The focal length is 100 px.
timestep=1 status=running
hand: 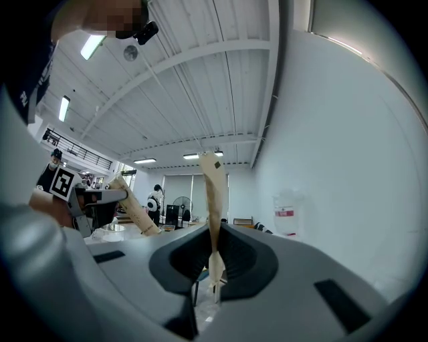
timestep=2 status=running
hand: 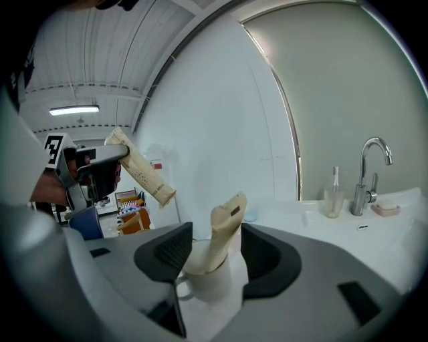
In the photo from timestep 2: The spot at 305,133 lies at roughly 0.4 metres from the camera.
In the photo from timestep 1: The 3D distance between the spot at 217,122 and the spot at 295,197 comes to 2.1 metres.
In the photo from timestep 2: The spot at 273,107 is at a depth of 0.4 metres.
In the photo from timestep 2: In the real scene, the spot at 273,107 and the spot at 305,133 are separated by 0.2 metres, point to point.
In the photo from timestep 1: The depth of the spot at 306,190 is 0.8 metres.
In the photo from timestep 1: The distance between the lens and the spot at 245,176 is 4.2 metres.
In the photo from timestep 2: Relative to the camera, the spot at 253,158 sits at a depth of 0.5 metres.
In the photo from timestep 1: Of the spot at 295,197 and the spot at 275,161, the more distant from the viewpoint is the spot at 275,161.
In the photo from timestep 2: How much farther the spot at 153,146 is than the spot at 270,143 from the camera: 0.6 metres.
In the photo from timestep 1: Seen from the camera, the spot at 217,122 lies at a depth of 2.2 metres.
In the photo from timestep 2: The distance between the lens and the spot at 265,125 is 0.4 metres.
